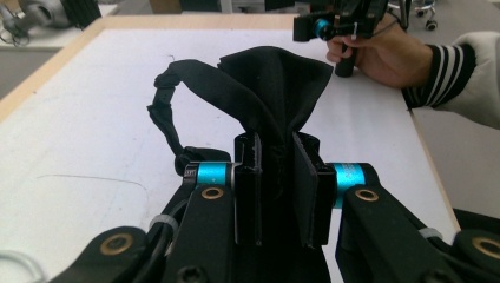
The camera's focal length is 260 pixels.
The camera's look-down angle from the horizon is 49 deg.
